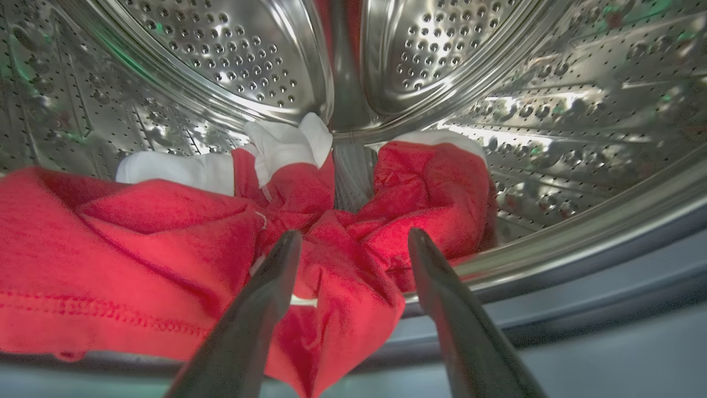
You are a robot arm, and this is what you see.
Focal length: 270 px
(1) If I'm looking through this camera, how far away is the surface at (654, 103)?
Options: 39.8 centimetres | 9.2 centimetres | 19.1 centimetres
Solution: 19.1 centimetres
